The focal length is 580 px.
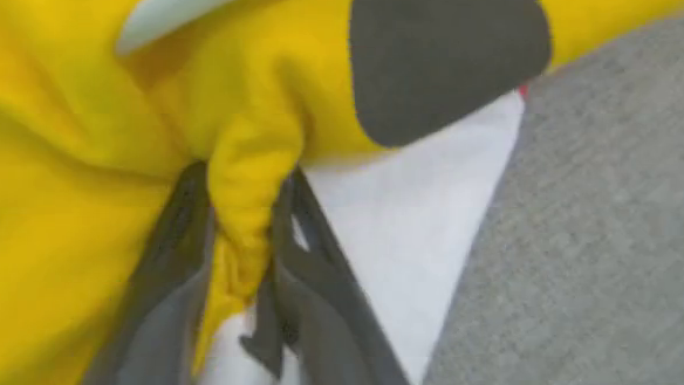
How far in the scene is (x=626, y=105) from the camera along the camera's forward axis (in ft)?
0.400

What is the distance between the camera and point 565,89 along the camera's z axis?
0.388 ft

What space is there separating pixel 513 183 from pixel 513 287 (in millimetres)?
18

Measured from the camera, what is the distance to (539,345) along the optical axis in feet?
0.363

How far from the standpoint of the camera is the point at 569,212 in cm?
11.4

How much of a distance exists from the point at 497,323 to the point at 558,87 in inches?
1.82

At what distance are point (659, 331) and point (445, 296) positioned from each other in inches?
1.73

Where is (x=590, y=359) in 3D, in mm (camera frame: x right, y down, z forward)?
(43, 29, 115)

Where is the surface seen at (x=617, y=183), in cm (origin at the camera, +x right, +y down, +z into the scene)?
(5.0, -0.2, 11.9)

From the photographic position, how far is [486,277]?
10.8cm

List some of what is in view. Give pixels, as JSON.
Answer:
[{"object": "yellow garment", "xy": [36, 91]}]

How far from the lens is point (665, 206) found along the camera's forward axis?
0.401 ft

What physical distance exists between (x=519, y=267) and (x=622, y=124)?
36 millimetres

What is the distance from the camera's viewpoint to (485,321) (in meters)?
0.107

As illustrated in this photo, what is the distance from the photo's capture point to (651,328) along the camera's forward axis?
120mm
